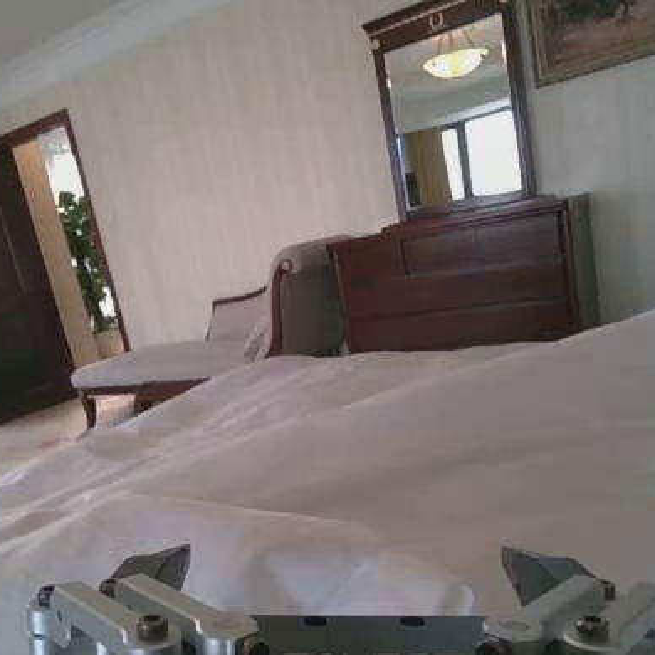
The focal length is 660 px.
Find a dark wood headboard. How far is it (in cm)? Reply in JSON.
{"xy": [497, 276], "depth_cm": 286.1}
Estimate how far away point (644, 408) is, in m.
0.508
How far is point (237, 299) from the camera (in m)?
4.101
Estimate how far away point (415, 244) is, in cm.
301.5
